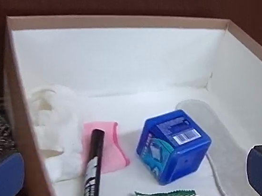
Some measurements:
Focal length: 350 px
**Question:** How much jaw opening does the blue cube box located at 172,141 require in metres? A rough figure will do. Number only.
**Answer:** 0.07

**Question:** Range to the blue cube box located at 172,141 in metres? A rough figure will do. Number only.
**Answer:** 0.35

